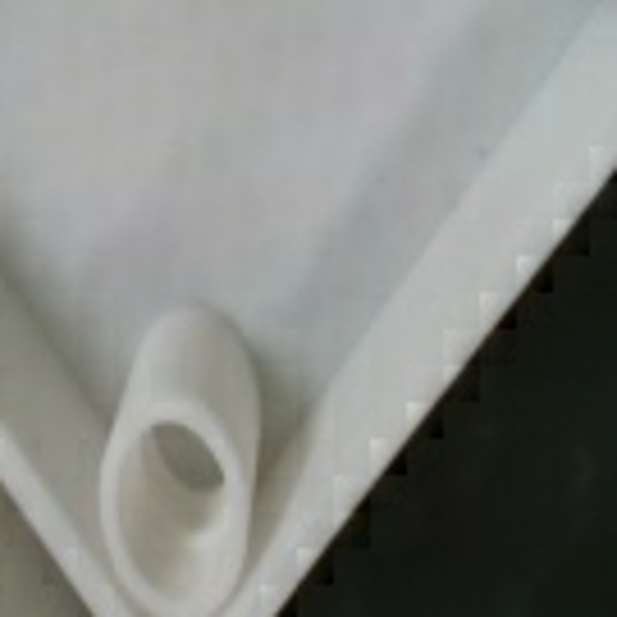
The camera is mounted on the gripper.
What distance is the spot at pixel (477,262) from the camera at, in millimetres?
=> 145 mm
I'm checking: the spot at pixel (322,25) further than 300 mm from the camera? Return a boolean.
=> False
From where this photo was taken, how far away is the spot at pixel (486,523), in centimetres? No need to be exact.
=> 18 cm
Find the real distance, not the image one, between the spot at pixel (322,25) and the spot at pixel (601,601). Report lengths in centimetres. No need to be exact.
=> 11 cm
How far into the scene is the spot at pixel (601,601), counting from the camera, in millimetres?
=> 184 mm
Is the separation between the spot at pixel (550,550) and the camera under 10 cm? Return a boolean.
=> False
